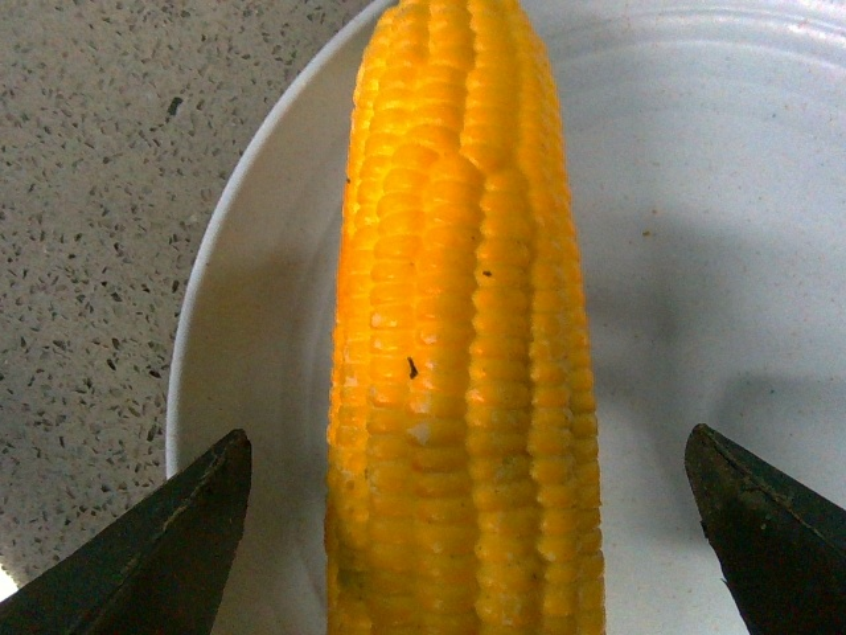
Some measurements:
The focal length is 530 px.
- How far away from the viewer does the corn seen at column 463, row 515 sit? Tell me briefly.
- 70 millimetres from the camera.
- Are the gripper fingertips closer than 54 millimetres to the plate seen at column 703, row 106?
- Nope
